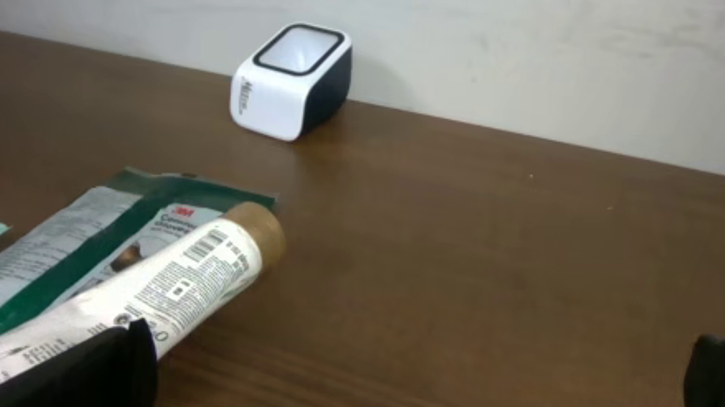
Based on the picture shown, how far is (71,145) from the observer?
52.1 centimetres

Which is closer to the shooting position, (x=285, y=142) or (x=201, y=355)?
(x=201, y=355)

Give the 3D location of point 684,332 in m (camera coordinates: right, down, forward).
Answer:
(0.221, 0.088, 0.353)

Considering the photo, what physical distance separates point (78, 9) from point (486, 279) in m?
0.664

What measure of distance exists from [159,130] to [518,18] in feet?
1.295

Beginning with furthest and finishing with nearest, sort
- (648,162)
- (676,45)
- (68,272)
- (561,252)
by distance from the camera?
(648,162)
(676,45)
(561,252)
(68,272)

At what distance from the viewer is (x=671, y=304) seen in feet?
1.237

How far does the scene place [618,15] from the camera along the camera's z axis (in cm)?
52.0

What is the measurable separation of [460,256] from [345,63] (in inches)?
10.73

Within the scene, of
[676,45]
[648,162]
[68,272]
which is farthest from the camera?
[648,162]

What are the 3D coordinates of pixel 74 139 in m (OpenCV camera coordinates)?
(-0.275, -0.063, 0.534)

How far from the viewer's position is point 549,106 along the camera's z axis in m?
0.588

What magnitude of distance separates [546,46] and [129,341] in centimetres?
55.7

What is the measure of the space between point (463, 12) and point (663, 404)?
0.427 metres

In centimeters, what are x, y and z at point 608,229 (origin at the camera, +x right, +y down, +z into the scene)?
(21.6, 2.3, 45.4)

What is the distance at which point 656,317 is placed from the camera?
36.5 centimetres

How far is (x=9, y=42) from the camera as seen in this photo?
0.750 m

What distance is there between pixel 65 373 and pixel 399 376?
0.839ft

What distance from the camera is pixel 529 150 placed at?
1.883ft

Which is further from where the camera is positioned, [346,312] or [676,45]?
[676,45]

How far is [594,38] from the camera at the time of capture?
538mm

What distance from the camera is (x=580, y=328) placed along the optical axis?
352 mm

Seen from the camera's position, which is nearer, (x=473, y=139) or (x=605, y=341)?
(x=605, y=341)
